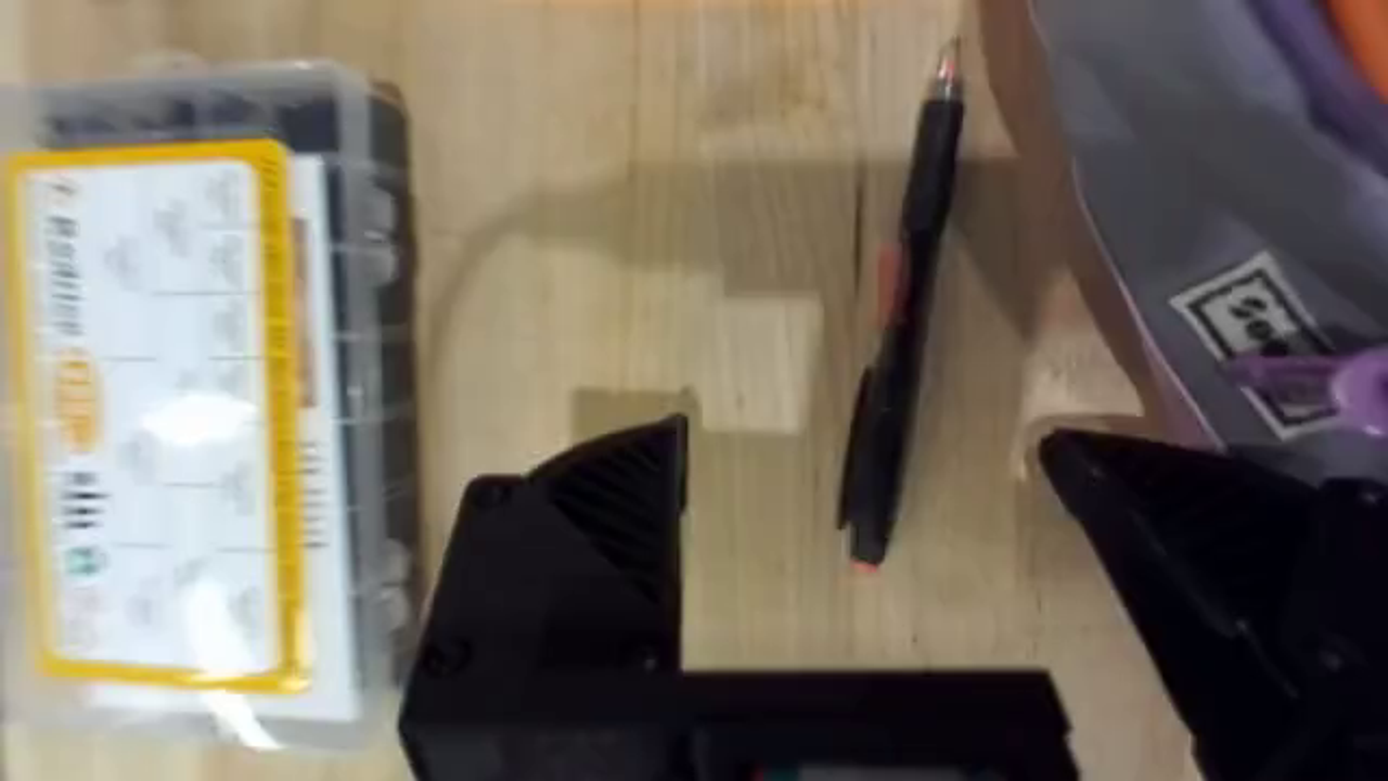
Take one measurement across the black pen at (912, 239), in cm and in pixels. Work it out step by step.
Actual span ≈ 14.5 cm
Edges: (859, 563), (945, 45)
Span in the image = √((945 − 859)² + (563 − 45)²) = 525 px
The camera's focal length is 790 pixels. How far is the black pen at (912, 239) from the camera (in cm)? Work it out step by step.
Distance = focal length × actual span / span in the image = 790 × 14.5 / 525 = 21.8 cm
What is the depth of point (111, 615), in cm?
23.5
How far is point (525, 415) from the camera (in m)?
0.247
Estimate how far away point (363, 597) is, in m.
0.226
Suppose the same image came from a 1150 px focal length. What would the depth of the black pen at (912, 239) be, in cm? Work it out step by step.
Distance = focal length × actual span / span in the image = 1150 × 14.5 / 525 = 31.8 cm
